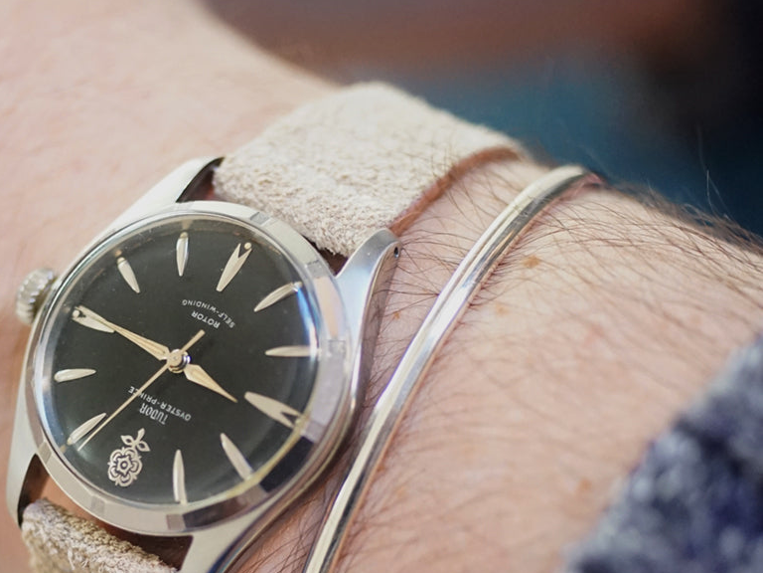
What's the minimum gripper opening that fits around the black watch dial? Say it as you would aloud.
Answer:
Three centimetres
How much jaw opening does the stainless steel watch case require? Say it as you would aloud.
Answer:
Three centimetres
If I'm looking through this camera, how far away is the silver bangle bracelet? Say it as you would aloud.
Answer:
Fifteen centimetres
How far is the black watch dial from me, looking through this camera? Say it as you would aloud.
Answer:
Sixteen centimetres
